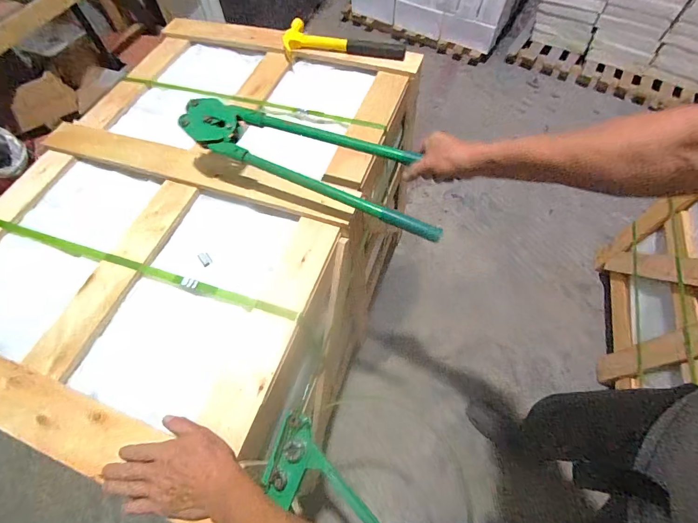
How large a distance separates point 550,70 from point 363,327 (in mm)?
2122

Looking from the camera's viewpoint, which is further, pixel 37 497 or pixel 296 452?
pixel 37 497

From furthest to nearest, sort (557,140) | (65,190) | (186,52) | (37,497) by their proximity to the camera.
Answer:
(37,497) → (186,52) → (65,190) → (557,140)

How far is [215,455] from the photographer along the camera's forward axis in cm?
42.2

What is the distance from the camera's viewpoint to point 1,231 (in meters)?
0.71

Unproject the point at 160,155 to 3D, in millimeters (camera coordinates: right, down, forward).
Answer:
(-406, -229, 753)

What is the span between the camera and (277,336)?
0.55 m

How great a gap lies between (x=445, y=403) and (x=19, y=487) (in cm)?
152.1

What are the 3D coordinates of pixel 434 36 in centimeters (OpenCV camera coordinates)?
(54.8, -145.0, 224.3)

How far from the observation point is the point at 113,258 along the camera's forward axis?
0.64 metres

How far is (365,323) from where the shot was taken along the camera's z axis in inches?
53.91

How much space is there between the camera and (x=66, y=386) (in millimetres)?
537

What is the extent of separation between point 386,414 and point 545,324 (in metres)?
0.75

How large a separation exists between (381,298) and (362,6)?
2141 mm

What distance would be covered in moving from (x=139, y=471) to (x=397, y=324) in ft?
3.45

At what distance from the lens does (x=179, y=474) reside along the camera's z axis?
41.4cm

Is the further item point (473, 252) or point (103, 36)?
point (103, 36)

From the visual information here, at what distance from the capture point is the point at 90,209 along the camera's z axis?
817 millimetres

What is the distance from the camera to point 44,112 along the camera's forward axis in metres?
1.62

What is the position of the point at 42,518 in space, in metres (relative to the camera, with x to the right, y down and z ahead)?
(-1.039, 0.871, 1.181)

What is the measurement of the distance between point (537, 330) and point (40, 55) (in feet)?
9.00

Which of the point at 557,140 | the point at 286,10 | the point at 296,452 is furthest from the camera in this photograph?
the point at 286,10

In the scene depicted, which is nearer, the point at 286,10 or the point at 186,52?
the point at 186,52
